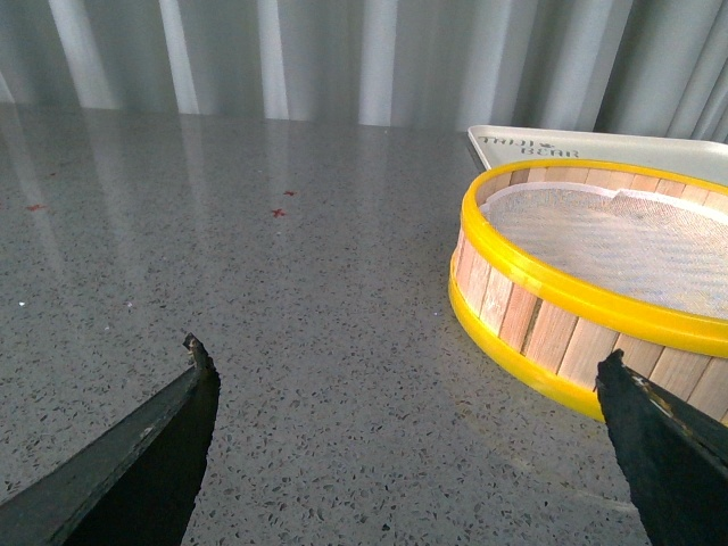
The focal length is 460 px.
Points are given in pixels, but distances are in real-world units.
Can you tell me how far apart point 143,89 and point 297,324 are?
636mm

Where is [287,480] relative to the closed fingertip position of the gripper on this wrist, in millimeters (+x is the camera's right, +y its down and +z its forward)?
(-41, 63, 88)

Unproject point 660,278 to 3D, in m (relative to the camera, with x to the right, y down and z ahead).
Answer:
(0.192, -0.001, 0.291)

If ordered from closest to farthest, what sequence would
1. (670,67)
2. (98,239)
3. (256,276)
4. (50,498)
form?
(50,498) < (256,276) < (98,239) < (670,67)

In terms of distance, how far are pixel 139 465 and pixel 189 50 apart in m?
0.725

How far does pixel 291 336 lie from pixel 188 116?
1.903 ft

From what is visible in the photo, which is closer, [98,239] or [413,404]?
[413,404]

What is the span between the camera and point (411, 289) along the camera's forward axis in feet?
1.041

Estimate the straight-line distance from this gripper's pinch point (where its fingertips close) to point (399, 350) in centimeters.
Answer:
16.2

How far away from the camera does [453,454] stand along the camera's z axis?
0.671 ft

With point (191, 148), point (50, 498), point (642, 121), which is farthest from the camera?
point (642, 121)

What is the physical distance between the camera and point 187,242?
0.361 m

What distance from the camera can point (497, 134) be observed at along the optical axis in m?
0.681

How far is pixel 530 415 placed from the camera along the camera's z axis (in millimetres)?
227

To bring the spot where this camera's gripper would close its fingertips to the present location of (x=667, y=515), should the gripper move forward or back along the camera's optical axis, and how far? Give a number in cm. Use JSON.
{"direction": "back", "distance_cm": 2.2}

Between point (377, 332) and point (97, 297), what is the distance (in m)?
0.183

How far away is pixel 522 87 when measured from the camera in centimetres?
68.8

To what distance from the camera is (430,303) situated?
305 millimetres

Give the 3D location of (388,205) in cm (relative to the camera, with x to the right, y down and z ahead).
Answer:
(2.4, -7.2, 44.2)

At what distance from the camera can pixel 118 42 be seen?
68.0 cm

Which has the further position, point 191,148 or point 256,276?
point 191,148

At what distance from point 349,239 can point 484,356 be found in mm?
161

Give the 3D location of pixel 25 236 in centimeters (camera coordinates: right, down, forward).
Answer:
(-27.0, -3.5, 35.9)

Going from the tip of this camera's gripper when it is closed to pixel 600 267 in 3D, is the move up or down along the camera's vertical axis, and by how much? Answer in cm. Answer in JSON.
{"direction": "up", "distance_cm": 2.9}

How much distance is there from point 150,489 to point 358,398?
162 millimetres

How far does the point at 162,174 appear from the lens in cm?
48.7
